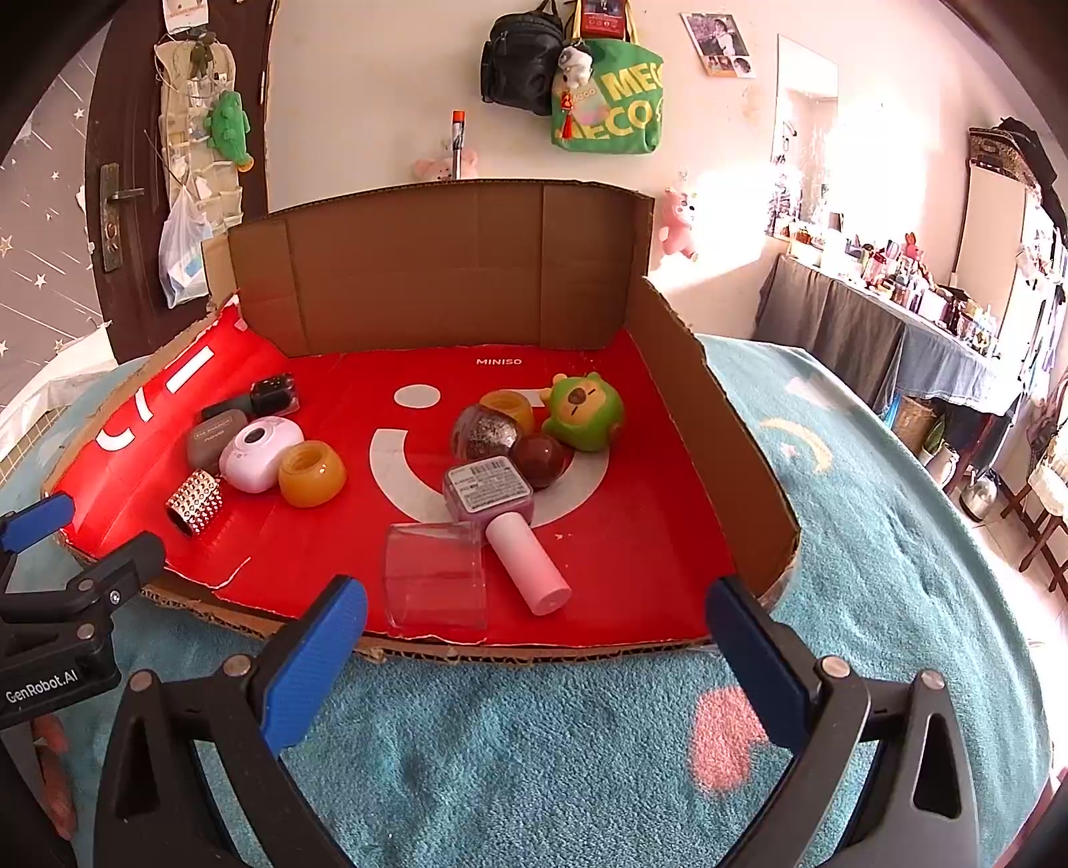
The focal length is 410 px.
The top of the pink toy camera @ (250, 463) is 3 centimeters above the bed.
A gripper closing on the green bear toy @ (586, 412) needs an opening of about 4 centimeters.
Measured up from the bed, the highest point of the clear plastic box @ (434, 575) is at 2 centimeters.
